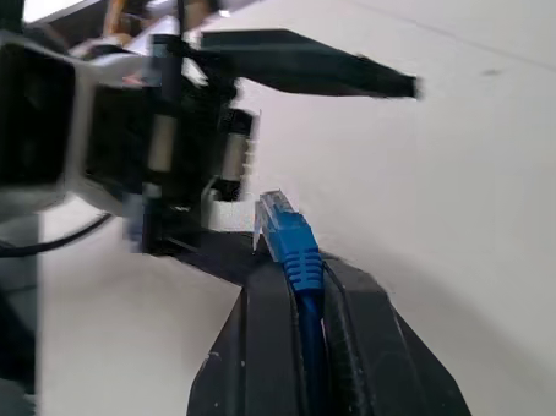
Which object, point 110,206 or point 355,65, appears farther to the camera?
point 110,206

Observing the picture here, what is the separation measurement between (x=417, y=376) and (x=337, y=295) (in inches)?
0.71

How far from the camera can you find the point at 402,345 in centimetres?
6.7

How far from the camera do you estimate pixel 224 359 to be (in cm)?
6.7

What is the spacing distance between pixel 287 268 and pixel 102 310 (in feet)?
0.753

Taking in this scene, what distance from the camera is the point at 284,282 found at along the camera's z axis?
0.081m

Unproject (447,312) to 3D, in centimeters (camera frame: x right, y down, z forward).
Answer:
(7.7, 4.8, 22.0)

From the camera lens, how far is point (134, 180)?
15.5 centimetres

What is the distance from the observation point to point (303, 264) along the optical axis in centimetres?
9.0

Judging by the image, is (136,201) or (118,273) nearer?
(136,201)

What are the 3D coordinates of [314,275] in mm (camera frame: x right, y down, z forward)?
(6, 12, 87)

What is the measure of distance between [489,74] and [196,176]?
0.877 feet

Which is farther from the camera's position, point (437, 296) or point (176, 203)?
point (437, 296)

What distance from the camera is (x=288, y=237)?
3.82 inches

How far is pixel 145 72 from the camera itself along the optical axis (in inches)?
6.19

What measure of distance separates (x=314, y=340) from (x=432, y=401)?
0.072ft

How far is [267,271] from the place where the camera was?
86 millimetres
